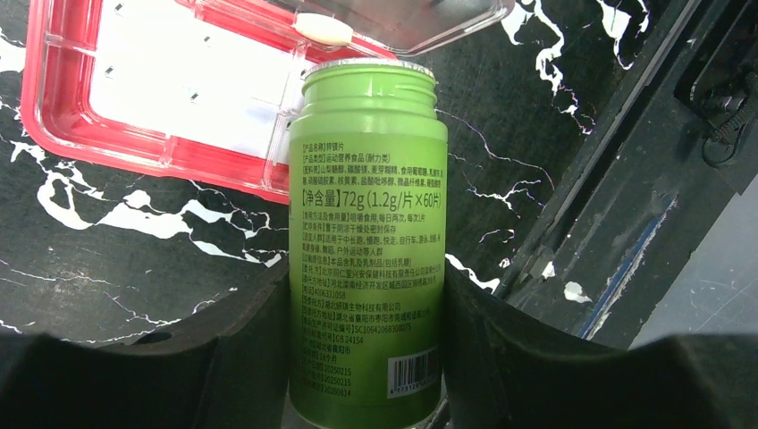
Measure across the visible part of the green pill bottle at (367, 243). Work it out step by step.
True size ≈ 4.5 cm
Opposite edges: (289, 243), (443, 244)
Apparent size = √((443 − 289)² + (244 − 243)²) = 154 px
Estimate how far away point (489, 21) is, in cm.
17.0
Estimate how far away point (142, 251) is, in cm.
15.5
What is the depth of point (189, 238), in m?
0.159
